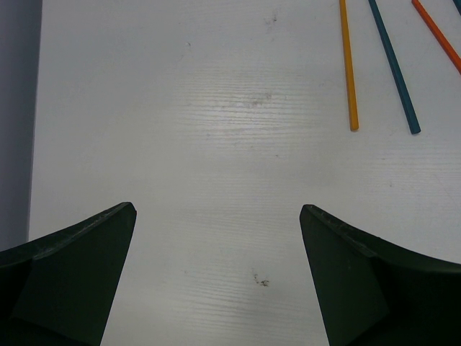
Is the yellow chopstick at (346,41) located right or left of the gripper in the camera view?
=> Right
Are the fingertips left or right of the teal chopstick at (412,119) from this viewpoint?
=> Left
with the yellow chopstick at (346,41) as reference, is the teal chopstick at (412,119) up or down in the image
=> Down
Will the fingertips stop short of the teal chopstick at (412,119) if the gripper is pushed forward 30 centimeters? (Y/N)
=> N
